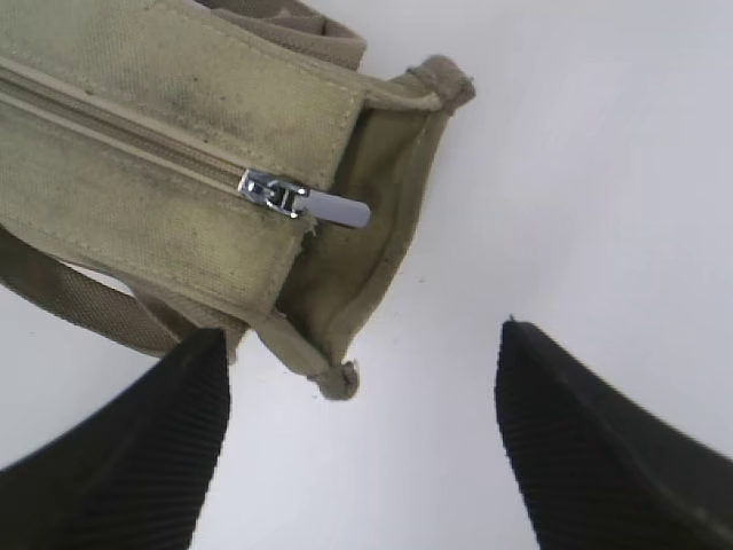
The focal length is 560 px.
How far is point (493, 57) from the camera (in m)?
0.343
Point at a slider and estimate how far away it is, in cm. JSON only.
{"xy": [274, 191], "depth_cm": 18.0}
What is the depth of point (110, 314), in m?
0.308
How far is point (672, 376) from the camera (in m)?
0.341
